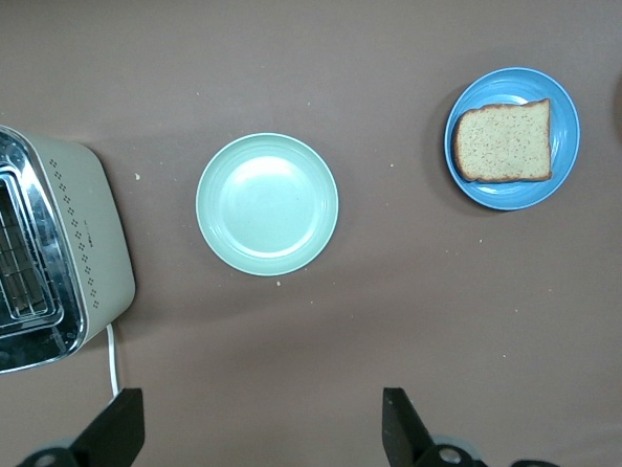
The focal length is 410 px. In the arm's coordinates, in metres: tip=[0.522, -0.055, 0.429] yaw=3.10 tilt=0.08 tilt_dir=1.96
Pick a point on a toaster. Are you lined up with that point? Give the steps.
Toaster: pixel (31, 196)
Where the gripper would land: (273, 238)
Gap right in the image: about -0.233 m
Gap up in the image: about 0.074 m
Image right, in the arm's axes = (cos(yaw), sin(yaw)) = (cos(3.10), sin(3.10)) = (-0.999, 0.042)
Image up, in the arm's axes = (-sin(yaw), cos(yaw)) = (-0.042, -0.999)
Move = gap right * image right + gap up * image up = -0.233 * (-0.999, 0.042) + 0.074 * (-0.042, -0.999) = (0.230, -0.084) m
Target = tip + move = (0.522, -0.055) + (0.230, -0.084) = (0.752, -0.139) m
Distance to move = sqrt(0.230^2 + (-0.084)^2) = 0.245 m
Lined up (within 0.02 m)? 0.245 >= 0.02, so no
